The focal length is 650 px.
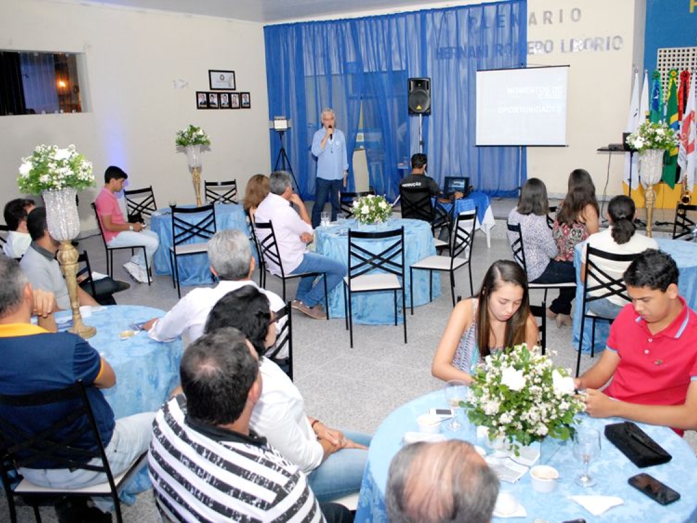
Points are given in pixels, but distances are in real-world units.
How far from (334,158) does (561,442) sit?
288 inches

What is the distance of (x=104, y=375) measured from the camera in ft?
8.38

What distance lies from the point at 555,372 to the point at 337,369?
2793 millimetres

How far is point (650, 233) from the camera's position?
510 cm

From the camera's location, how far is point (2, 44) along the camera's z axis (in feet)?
27.2

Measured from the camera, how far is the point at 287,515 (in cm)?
161

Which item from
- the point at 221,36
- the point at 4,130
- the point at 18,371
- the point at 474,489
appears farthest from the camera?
the point at 221,36

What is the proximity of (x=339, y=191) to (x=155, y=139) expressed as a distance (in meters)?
3.19

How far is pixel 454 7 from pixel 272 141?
425 centimetres

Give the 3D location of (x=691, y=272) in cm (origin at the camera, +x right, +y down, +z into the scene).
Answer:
(229, 7, 431)

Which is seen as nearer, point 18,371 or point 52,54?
point 18,371

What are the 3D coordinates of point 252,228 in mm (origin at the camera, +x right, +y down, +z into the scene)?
(-940, -319, 6375)

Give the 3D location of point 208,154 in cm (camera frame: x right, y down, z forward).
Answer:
(-242, -185, 1128)

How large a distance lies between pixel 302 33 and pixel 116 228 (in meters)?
6.52

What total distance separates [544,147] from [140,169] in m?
6.28

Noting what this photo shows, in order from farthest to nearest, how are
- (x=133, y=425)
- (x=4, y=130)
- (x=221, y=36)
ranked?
(x=221, y=36) > (x=4, y=130) > (x=133, y=425)

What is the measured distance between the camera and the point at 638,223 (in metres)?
8.09

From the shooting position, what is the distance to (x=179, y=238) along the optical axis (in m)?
7.19

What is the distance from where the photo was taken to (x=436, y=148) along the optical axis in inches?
431

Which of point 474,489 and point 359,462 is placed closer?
point 474,489

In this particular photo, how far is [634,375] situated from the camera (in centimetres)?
262

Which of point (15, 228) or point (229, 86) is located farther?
point (229, 86)

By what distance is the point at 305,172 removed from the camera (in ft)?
40.6
